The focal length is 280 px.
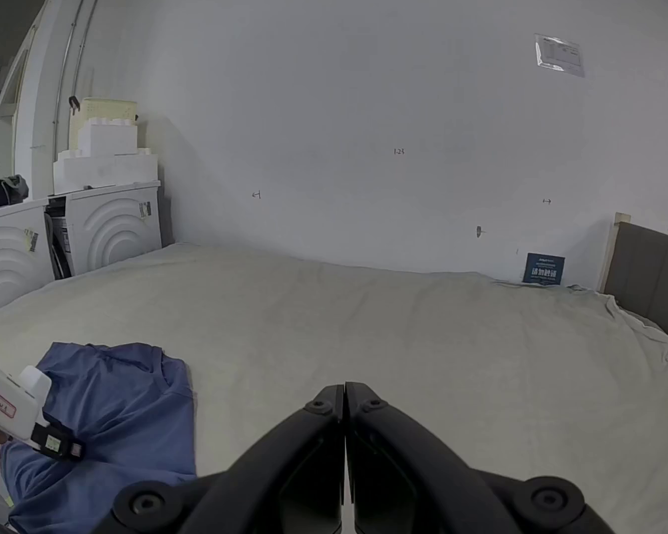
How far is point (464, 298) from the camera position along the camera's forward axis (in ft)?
2.615

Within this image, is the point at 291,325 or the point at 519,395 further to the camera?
the point at 291,325

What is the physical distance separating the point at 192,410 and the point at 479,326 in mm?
639

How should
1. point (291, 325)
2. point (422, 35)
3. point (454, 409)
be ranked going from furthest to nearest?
point (422, 35) > point (291, 325) > point (454, 409)

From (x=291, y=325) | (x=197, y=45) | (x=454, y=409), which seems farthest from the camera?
(x=197, y=45)

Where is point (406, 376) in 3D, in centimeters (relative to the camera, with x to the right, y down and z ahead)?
(13.0, 19.8, 47.9)

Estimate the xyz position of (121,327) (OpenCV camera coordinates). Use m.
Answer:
(-0.530, 0.150, 0.572)

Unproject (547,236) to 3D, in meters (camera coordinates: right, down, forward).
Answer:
(0.850, -0.121, 0.915)

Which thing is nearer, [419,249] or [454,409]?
[454,409]

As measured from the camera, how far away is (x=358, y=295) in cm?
83.2

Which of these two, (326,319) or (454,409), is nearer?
(454,409)

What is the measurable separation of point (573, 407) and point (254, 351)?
0.615 metres

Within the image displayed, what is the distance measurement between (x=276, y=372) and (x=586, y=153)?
51.35 inches

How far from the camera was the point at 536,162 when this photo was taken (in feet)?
2.809

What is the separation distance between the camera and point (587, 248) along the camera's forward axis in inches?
33.79

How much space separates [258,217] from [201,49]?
3.404 ft

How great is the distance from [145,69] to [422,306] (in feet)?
6.979

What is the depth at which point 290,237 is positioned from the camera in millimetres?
1276

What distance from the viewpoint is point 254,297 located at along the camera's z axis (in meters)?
0.788

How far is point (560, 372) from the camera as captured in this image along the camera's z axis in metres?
0.423

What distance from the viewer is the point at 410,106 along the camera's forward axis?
0.956m

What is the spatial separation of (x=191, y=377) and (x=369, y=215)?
89.1 centimetres

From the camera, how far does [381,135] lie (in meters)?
1.026
